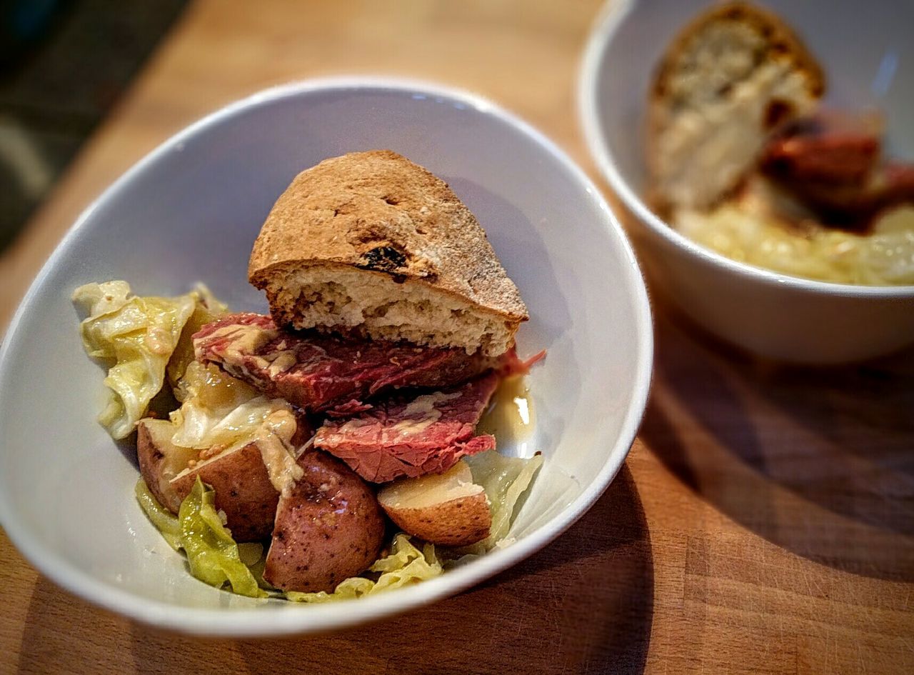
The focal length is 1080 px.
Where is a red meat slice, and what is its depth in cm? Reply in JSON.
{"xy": [328, 363], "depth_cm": 34.1}
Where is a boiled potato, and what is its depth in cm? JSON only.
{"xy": [325, 527], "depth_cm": 32.2}
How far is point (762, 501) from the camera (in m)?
0.401
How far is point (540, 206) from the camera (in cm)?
36.8
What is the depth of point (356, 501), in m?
0.329
